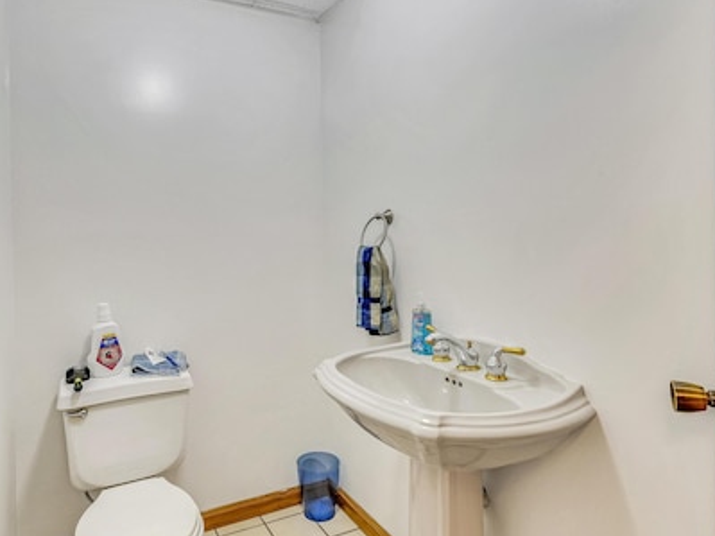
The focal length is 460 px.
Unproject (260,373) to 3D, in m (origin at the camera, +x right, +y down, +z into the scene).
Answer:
(-0.46, 0.49, 2.12)

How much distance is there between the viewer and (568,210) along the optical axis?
1.22m

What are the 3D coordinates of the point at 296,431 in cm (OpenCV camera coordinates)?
(-31, 78, 223)

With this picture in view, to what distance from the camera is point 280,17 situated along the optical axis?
2068 millimetres

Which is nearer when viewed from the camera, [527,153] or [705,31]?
[705,31]

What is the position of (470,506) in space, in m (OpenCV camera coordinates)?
(0.29, 0.64, 1.33)

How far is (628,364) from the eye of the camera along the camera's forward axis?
1.12 metres

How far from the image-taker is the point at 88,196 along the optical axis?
65.9 inches

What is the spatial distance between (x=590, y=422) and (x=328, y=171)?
145 cm

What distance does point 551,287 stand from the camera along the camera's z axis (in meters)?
1.27

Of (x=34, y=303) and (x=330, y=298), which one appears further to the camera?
(x=330, y=298)

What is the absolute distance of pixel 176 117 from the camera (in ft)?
5.99

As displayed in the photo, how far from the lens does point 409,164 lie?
170 centimetres

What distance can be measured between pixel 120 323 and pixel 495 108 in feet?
5.15

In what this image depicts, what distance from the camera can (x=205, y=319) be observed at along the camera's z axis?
6.42ft

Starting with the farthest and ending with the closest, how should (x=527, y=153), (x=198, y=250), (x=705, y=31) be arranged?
(x=198, y=250), (x=527, y=153), (x=705, y=31)

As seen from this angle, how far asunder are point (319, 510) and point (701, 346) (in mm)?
1693

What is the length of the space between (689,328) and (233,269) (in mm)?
1568

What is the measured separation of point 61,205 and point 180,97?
2.13 feet

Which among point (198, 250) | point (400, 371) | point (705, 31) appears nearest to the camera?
point (705, 31)

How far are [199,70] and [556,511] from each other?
197 cm

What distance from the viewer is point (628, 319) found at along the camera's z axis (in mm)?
1112

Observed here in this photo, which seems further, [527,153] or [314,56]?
[314,56]
